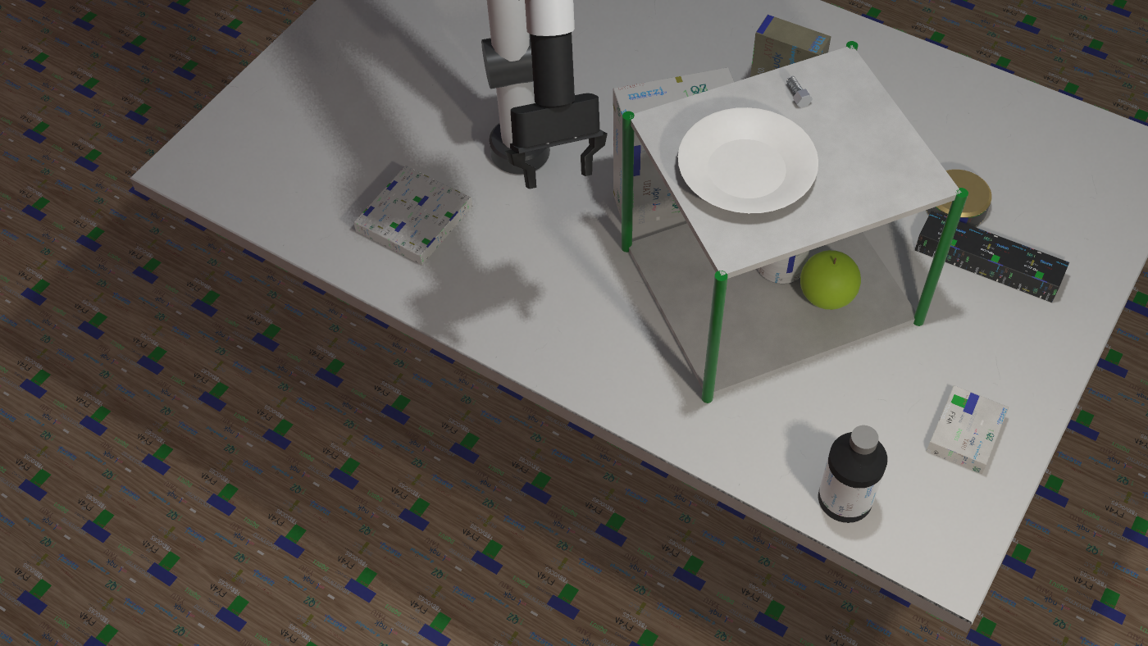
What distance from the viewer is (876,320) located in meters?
1.706

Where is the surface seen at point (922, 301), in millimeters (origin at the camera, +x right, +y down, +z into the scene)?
(442, -28, 1671)

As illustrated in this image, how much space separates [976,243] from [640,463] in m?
0.854

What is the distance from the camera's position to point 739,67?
6.507 feet

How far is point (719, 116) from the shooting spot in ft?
5.087

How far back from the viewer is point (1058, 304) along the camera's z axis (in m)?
1.726

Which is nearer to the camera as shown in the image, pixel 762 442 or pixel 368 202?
pixel 762 442

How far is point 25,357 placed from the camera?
2.561m

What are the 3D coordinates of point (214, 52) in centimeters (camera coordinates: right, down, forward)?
(-82.7, -62.3, 302.5)

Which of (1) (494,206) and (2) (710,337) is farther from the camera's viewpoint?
(1) (494,206)

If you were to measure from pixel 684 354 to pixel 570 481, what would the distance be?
74.3 centimetres

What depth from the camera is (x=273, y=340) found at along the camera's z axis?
8.430 ft

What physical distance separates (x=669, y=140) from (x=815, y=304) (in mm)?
309

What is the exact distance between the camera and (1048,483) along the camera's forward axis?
2.354 metres

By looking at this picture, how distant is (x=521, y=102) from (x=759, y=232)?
457 mm

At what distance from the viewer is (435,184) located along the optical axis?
1840 millimetres

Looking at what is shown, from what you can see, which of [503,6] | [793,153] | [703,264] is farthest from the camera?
[703,264]
